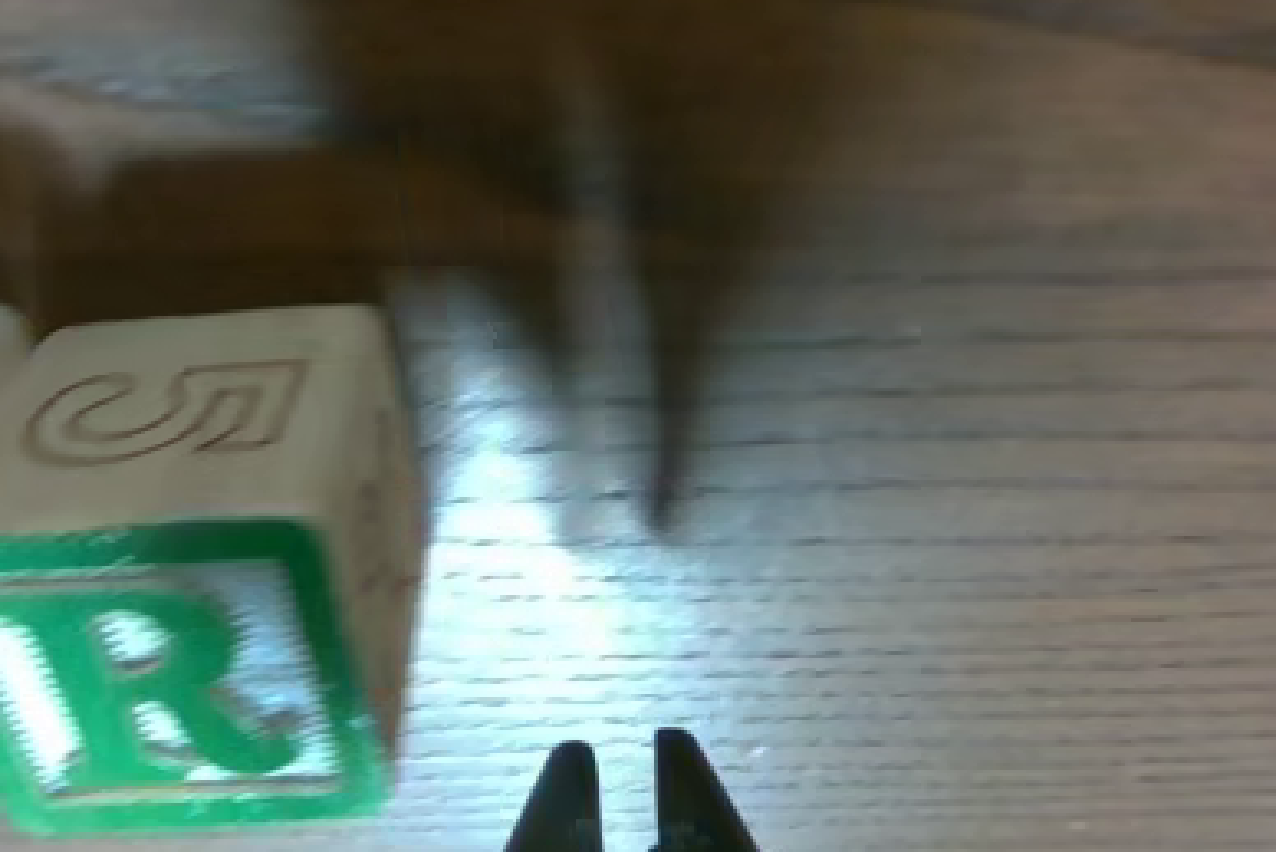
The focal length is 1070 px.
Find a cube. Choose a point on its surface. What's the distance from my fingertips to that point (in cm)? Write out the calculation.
Where the fingertips would meet: at (592, 824), depth: about 9.5 cm
Cube: at (156, 564), depth: about 6.9 cm
Ahead = object depth - fingertip depth = 6.9 - 9.5 = -2.6 cm
Right of the fingertips: about -2.8 cm
Down from the fingertips: about -2.6 cm
Distance = sqrt(ahead^2 + right^2 + down^2) = sqrt((-2.6)^2 + (-2.8)^2 + (-2.6)^2) = 4.6 cm
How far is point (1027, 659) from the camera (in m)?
0.117
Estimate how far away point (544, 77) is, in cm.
8.3
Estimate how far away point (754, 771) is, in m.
0.126
